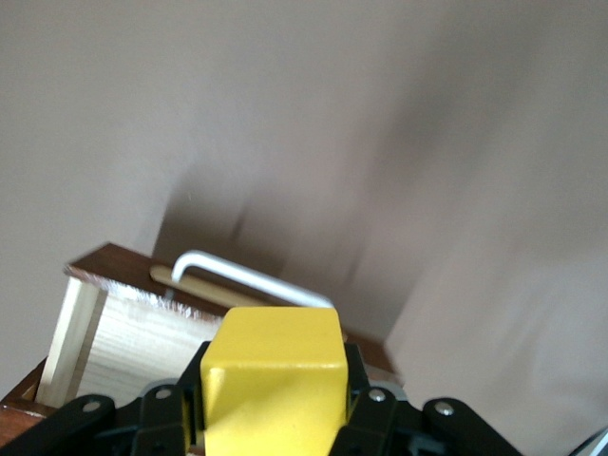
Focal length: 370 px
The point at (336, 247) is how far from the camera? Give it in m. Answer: 0.508 m.
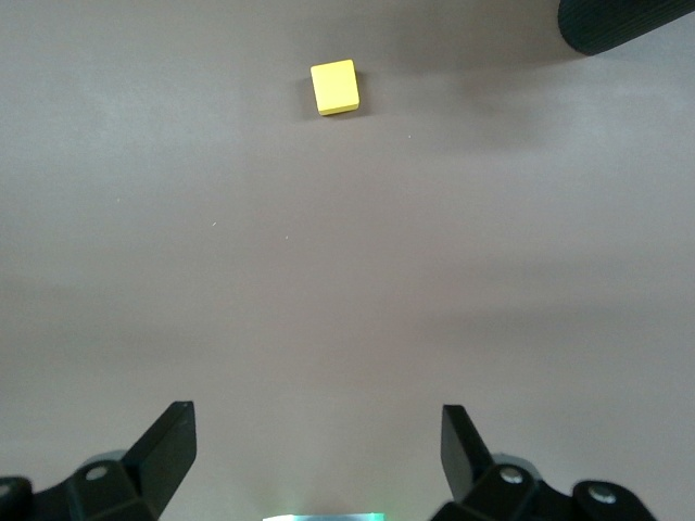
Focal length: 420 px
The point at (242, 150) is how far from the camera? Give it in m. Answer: 0.549 m.
